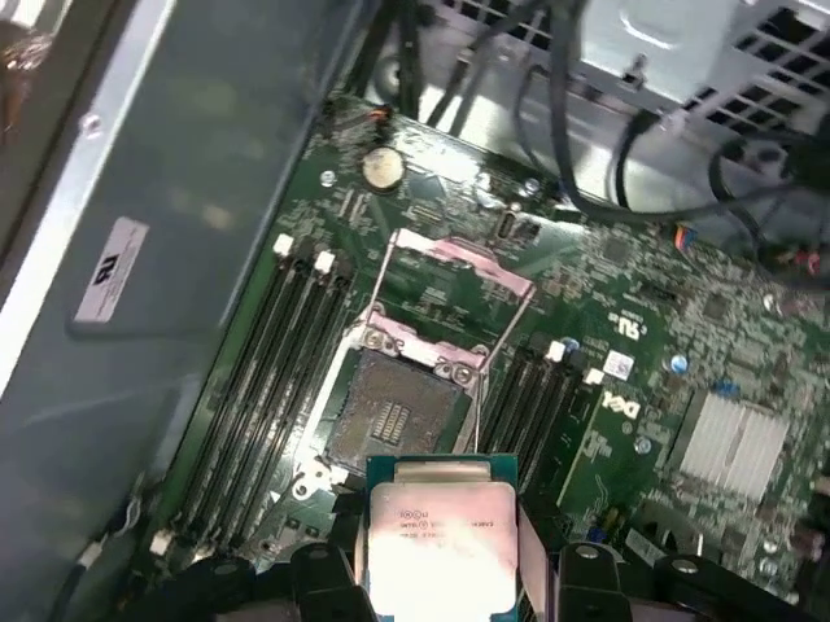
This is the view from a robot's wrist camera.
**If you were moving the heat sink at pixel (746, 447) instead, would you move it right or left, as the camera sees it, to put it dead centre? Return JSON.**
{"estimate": "left"}

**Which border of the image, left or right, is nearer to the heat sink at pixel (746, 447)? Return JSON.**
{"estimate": "right"}

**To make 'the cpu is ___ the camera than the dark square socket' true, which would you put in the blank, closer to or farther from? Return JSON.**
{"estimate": "closer to"}

